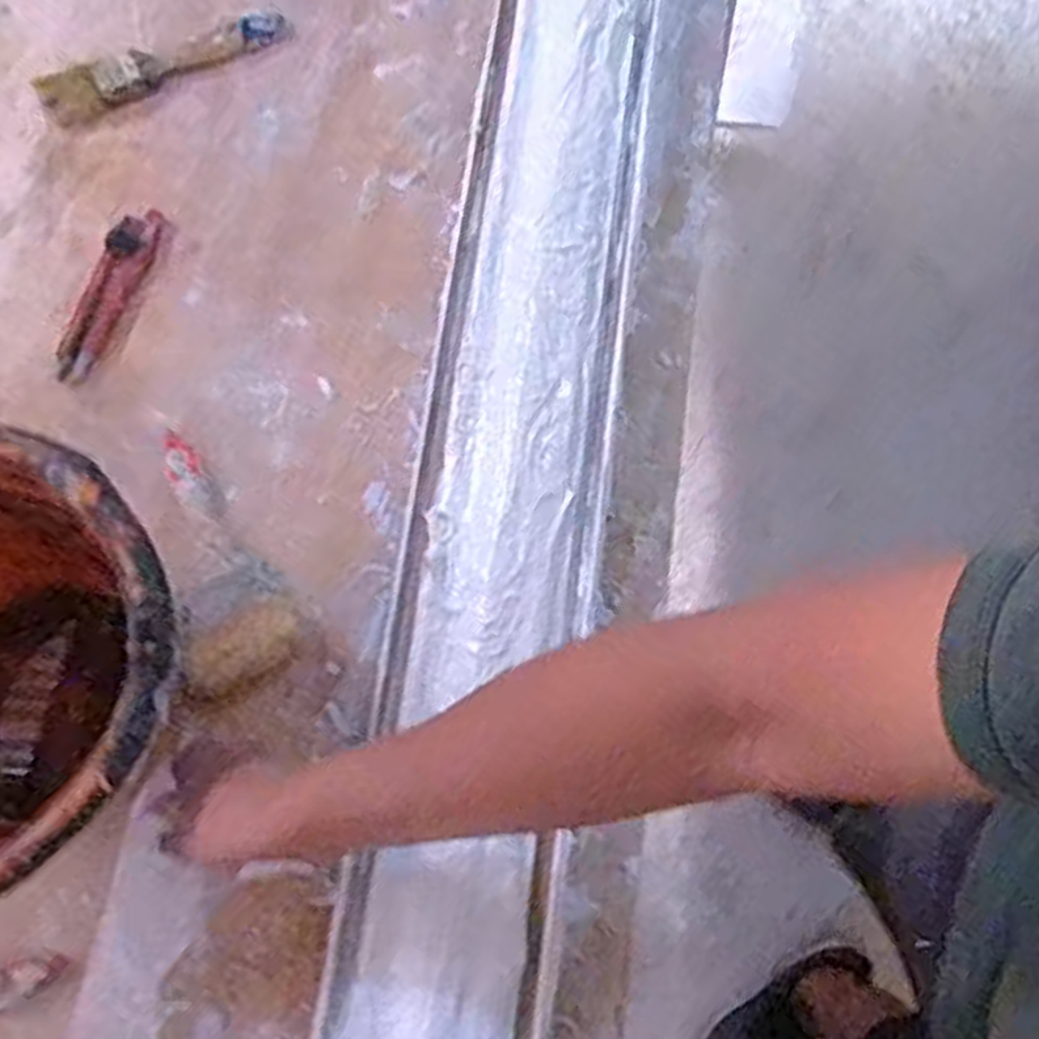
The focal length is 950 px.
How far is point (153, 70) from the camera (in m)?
0.751
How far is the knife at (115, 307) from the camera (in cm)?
70.9
